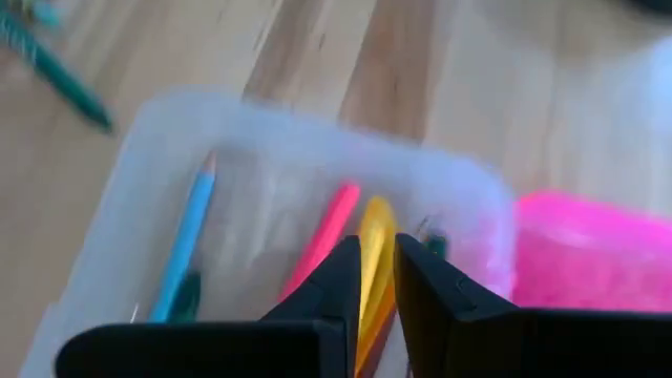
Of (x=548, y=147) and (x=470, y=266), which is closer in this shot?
(x=470, y=266)

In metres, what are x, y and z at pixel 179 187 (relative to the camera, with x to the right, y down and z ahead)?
(-0.065, -0.001, 0.137)

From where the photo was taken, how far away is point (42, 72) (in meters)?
0.135

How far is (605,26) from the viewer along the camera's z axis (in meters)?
0.211

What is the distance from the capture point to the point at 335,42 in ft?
0.552

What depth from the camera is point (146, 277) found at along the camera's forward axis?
12.7 centimetres

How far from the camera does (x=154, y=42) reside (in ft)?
0.490

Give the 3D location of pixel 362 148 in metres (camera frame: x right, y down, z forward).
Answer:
(0.011, -0.019, 0.158)

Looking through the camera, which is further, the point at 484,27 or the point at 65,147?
the point at 484,27

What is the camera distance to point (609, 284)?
163 millimetres

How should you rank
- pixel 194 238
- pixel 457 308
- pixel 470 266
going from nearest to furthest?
pixel 457 308 → pixel 194 238 → pixel 470 266

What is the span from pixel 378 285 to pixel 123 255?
98mm

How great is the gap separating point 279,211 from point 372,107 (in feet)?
0.219

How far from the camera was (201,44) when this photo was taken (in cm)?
15.4

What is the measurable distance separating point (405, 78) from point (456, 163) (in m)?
0.050

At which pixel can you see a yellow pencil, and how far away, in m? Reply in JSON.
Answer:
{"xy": [375, 236], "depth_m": 0.135}

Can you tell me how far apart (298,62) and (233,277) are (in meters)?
0.102

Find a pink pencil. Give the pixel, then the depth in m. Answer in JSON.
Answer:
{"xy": [327, 233], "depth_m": 0.135}

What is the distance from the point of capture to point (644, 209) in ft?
0.600

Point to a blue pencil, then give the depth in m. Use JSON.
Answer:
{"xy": [187, 236], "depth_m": 0.129}
